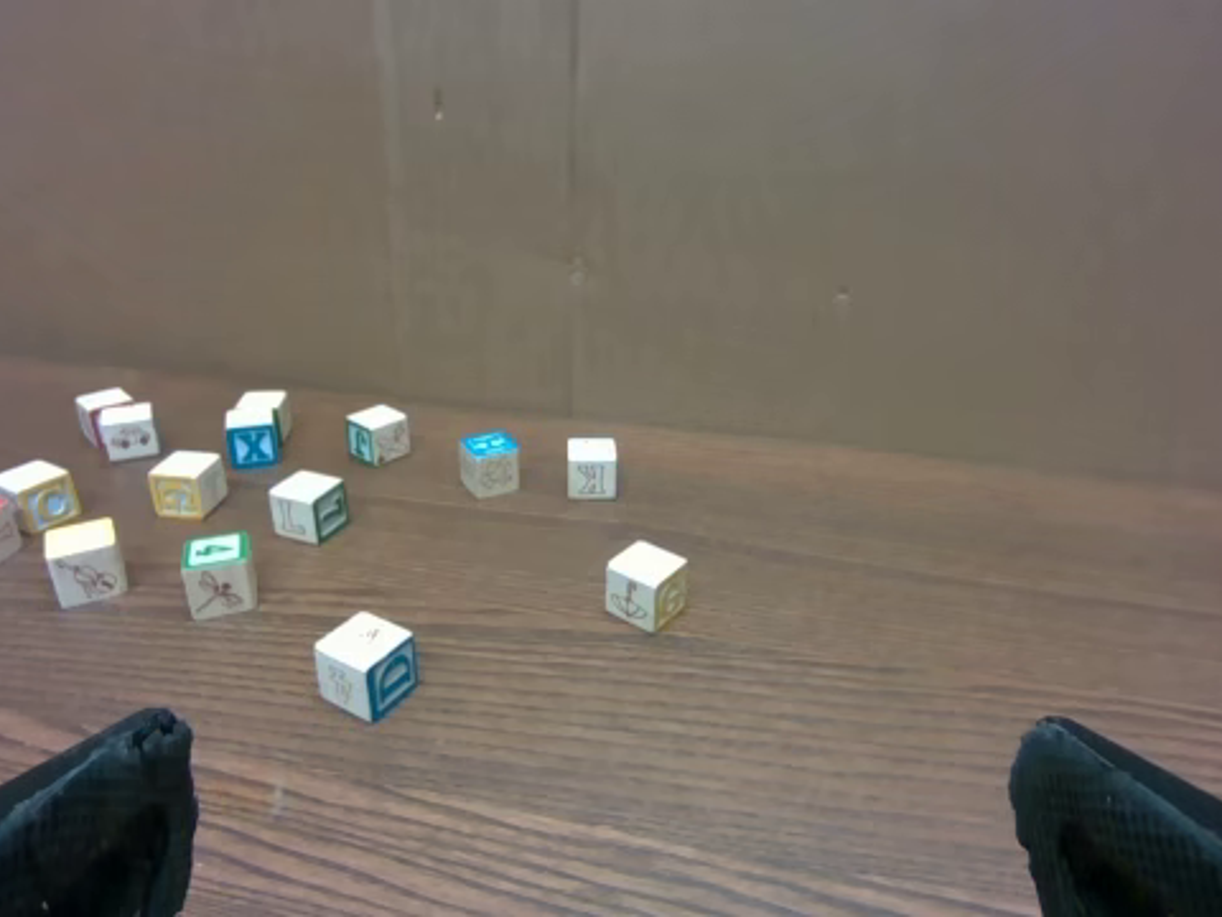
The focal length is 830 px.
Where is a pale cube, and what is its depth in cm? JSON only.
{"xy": [31, 485], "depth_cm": 46.6}
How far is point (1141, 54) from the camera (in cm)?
48.5
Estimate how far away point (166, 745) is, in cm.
9.0
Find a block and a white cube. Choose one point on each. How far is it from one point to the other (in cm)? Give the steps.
Block: at (365, 658), depth ≈ 34.2 cm
White cube: at (642, 571), depth ≈ 40.5 cm
Offset in the image plane ≈ 12.0 cm
Depth offset = 40.5 - 34.2 = 6.3 cm
Total distance = √(offset in the image plane² + depth offset²) = √(12.0² + 6.3²) = 13.6 cm
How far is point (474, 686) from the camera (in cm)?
37.1
